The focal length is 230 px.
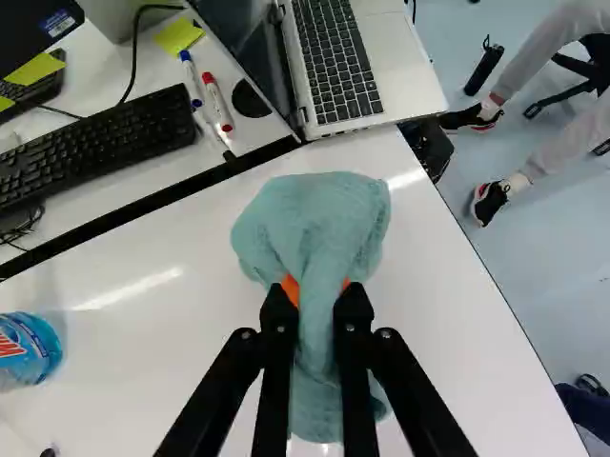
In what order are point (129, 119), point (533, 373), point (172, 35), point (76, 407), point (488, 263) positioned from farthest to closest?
point (488, 263)
point (172, 35)
point (129, 119)
point (76, 407)
point (533, 373)

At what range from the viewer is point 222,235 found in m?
0.344

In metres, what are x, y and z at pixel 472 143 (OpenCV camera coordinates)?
(0.839, -0.495, 1.190)

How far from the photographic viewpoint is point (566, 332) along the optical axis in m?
0.962

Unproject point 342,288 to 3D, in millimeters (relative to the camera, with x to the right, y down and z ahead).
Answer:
(16, 28, 121)

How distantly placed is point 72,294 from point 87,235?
93 mm

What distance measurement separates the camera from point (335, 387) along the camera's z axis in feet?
0.371

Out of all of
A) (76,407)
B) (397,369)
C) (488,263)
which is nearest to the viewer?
(397,369)

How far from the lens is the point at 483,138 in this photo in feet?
3.906

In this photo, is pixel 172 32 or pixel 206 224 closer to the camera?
pixel 206 224

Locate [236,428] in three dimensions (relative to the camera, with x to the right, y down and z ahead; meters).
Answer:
(-0.096, 0.241, 0.283)

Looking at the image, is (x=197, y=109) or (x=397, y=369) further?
(x=197, y=109)

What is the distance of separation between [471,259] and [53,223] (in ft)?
2.125

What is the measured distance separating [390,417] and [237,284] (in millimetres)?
257

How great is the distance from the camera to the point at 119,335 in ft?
1.048

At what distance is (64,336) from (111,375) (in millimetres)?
101

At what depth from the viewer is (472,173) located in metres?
1.153

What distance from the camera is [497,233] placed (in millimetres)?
1075

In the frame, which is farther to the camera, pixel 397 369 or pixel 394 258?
pixel 394 258

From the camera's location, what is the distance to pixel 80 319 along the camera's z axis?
32.8cm

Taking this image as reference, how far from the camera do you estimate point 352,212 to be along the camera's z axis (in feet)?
0.438

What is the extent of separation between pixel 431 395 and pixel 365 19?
54.0cm

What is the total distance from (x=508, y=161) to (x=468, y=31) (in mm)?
901
